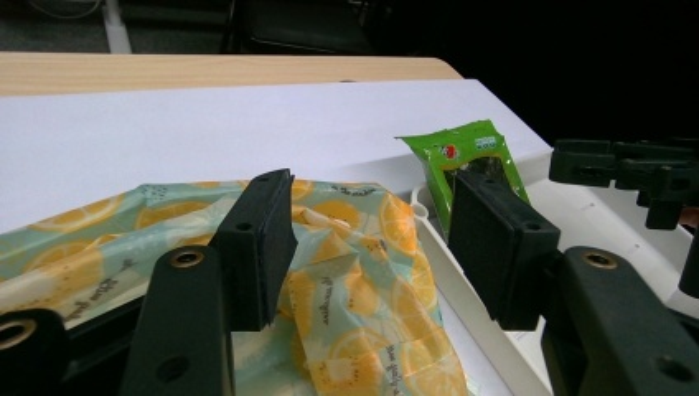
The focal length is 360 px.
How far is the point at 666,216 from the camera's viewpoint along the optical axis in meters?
0.24

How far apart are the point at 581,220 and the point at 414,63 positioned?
0.35 metres

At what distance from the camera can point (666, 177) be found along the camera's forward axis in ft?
0.73

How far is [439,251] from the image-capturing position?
26.5 centimetres

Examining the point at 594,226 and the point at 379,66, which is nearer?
the point at 594,226

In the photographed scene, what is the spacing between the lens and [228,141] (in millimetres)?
319

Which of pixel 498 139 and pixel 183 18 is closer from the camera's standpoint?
pixel 498 139

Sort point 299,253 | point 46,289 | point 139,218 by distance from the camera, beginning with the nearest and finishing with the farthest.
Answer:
1. point 46,289
2. point 299,253
3. point 139,218

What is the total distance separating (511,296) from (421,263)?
17.9 centimetres

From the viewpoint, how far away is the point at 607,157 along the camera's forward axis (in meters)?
0.25

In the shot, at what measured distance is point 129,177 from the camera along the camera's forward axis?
26.2 centimetres

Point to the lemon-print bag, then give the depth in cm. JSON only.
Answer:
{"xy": [347, 273], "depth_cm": 19.9}

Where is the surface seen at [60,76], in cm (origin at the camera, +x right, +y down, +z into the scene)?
(-26.9, -11.2, 33.0)

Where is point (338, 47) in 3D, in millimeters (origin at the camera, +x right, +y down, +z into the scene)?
(-26, -436, 1036)

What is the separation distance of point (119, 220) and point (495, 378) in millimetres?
255

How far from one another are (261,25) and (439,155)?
84.1cm

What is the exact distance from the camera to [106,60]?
36.6 cm

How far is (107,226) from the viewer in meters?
0.18
